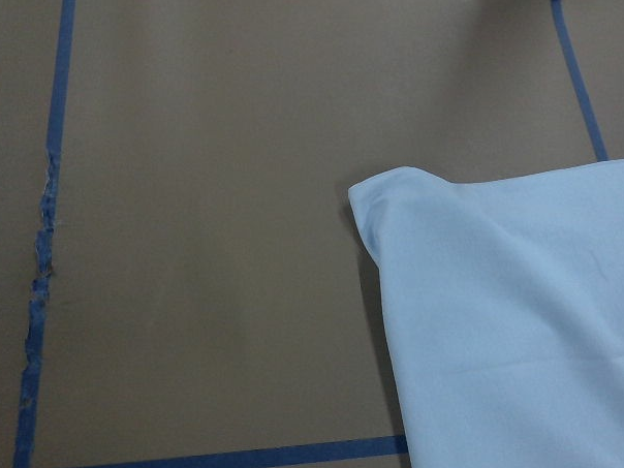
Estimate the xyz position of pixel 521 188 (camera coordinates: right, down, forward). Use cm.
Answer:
(15.2, -3.3, 34.9)

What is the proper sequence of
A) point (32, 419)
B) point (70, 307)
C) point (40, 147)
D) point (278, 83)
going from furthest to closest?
point (278, 83) → point (40, 147) → point (70, 307) → point (32, 419)

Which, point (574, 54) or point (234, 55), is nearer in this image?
point (234, 55)

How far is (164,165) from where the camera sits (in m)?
0.328

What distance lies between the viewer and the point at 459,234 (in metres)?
0.326

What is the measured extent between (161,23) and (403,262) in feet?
0.842

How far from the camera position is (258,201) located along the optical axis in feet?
1.069

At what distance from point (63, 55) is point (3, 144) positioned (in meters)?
0.079

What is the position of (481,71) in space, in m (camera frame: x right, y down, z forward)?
(0.135, -0.129, 0.383)

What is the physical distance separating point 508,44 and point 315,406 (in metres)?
0.324

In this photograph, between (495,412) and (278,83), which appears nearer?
(495,412)

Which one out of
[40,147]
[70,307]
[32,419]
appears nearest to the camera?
[32,419]

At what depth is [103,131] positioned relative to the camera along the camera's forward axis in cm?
33.3

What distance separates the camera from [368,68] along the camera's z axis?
373 mm

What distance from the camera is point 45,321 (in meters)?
0.286

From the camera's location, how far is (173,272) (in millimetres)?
303

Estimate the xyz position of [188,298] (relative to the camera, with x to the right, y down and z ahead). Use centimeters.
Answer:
(-7.6, 4.0, 29.8)

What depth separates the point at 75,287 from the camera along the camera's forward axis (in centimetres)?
29.4

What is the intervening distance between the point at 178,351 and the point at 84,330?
0.187 feet

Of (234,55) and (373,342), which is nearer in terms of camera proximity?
(373,342)

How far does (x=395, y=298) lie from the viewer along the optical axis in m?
0.303

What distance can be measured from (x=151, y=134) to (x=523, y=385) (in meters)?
0.294

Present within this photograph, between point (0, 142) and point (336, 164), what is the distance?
0.744 feet
